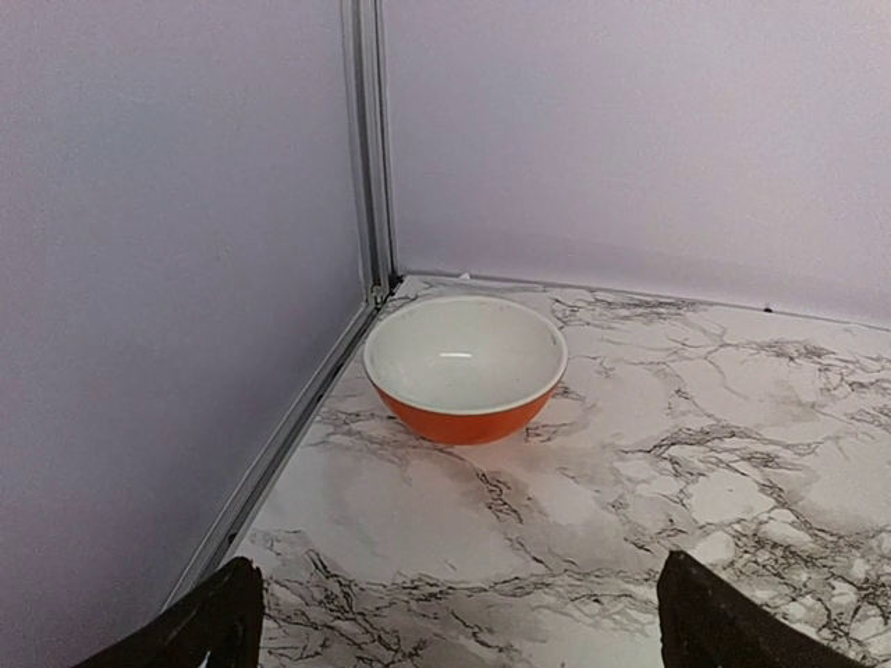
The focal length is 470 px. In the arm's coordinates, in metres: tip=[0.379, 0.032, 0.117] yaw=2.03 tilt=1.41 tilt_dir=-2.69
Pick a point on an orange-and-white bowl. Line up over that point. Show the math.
Orange-and-white bowl: pixel (465, 369)
Spot straight below the gripper: below the picture
Offset right in the picture ≈ 0.006 m
Offset up in the picture ≈ 0.199 m
Picture right, in the arm's axes = (cos(yaw), sin(yaw)) = (cos(2.03), sin(2.03)) = (-0.443, 0.896)
Picture up, in the arm's axes = (-sin(yaw), cos(yaw)) = (-0.896, -0.443)
Move = offset right × picture right + offset up × picture up = 0.006 × (-0.443, 0.896) + 0.199 × (-0.896, -0.443) = (-0.181, -0.083) m
New position = tip + move = (0.379, 0.032) + (-0.181, -0.083) = (0.198, -0.051) m
Distance to move = √((-0.181)² + (-0.083)²) = 0.199 m
Lined up already (within 0.02 m)? 0.199 ≥ 0.02, so no
